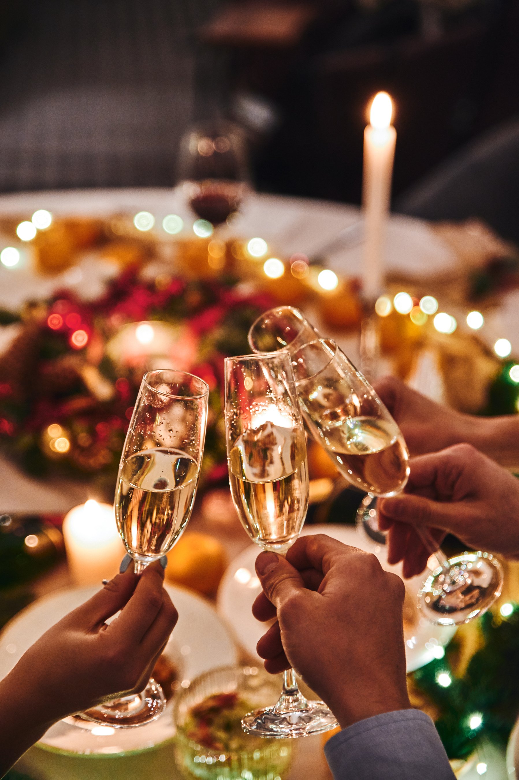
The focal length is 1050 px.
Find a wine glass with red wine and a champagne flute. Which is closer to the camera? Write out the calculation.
Wine glass with red wine: at (214, 170), depth ≈ 124.5 cm
Champagne flute: at (269, 498), depth ≈ 67.1 cm
Comparison: 67.1 < 124.5
Closer: champagne flute
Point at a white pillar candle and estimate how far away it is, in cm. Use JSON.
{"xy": [376, 190], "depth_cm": 97.6}
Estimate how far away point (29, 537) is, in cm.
83.8
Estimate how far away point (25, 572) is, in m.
0.828
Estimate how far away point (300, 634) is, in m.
0.614
